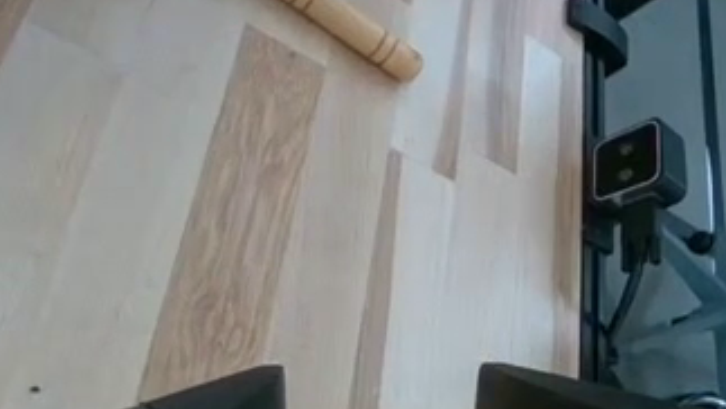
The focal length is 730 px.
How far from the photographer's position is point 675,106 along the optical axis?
2.23 meters

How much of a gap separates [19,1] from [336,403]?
21.2 cm

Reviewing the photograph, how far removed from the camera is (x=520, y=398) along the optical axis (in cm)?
9.5

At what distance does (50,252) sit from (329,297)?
4.80 inches

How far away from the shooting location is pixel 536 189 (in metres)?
0.44

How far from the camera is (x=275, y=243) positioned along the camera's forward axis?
1.058ft

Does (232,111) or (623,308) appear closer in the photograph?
(232,111)

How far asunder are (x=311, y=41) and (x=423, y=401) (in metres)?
0.19

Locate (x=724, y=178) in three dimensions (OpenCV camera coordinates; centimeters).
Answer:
(107.4, -7.2, 224.3)

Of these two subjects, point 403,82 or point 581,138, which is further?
point 581,138

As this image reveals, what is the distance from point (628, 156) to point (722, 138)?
212.1cm

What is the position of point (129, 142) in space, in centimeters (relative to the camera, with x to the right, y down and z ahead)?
(-9.7, -2.5, 30.0)

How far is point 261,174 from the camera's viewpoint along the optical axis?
333 millimetres

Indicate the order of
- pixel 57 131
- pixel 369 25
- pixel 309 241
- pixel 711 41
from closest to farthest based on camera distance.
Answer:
pixel 57 131 < pixel 309 241 < pixel 369 25 < pixel 711 41

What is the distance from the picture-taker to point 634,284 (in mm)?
429

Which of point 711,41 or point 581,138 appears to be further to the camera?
point 711,41

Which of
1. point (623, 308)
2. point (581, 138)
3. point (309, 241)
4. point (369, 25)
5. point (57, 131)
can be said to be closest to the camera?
point (57, 131)

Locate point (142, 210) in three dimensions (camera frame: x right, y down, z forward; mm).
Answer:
(-89, 2, 292)

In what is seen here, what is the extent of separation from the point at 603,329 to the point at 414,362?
0.479 ft

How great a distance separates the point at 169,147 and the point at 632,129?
28.1 centimetres

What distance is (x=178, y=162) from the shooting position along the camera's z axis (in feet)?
1.02

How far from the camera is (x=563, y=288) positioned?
1.388ft

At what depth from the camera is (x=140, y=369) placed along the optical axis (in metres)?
0.27
